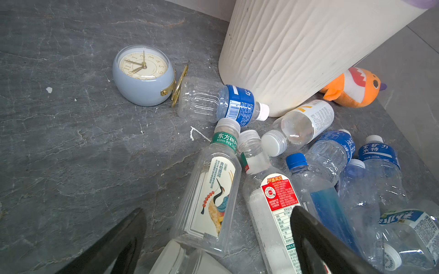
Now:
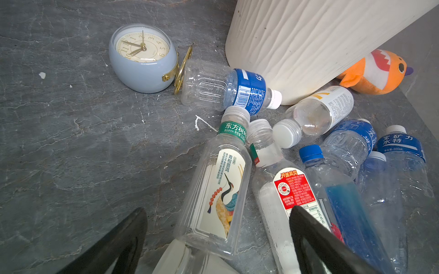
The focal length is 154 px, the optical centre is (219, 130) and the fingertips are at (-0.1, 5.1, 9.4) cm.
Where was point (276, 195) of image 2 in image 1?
[264, 199]
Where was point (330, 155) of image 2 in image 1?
[313, 162]
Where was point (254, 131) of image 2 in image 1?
[244, 141]
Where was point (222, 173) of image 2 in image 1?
[214, 178]
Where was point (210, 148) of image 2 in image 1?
[203, 157]
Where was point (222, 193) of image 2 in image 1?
[214, 196]
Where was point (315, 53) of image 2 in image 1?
[296, 72]
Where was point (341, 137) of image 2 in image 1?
[323, 146]
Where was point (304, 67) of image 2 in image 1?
[287, 84]
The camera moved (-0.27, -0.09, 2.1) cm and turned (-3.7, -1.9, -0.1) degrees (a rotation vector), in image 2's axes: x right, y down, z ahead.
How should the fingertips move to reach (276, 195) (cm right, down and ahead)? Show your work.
In image 1: (264, 199)
Lens distortion: small
Without the rotation = (264, 199) rotated by (3.7, 1.9, 0.1) degrees = (268, 188)
Disparity in x = 268 - 276 = -8 px, too small to triangulate
Depth by eye ≈ 17.0 cm
Right of the camera ≈ 6.4 cm
Down from the camera ≈ 6.8 cm
Offset = (right, down, depth) - fingertips = (6.4, 6.8, 17.0) - (-0.1, 5.1, 9.4) = (6.5, 1.7, 7.6) cm
Would the fingertips close on that exact spot? no
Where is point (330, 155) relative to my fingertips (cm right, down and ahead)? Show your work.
In image 1: (313, 162)
Lens distortion: small
Without the rotation = (313, 162) rotated by (3.7, 1.9, 0.1) degrees = (319, 152)
Disparity in x = 319 - 330 = -11 px
Pixels from centre = 319 - 219 = 100 px
Depth = (focal length × move right - pixels from centre × move ahead) / disparity = (154 × (-0.27) - 100 × 2.1) / (-11) = (-41.58 - 210) / (-11) = -251.58 / (-11) = 22.9 cm
Right of the camera ≈ 16.5 cm
Down from the camera ≈ 3.5 cm
Offset = (right, down, depth) - fingertips = (16.5, 3.5, 22.9) - (-0.1, 5.1, 9.4) = (16.6, -1.6, 13.5) cm
Would the fingertips close on that exact spot? no
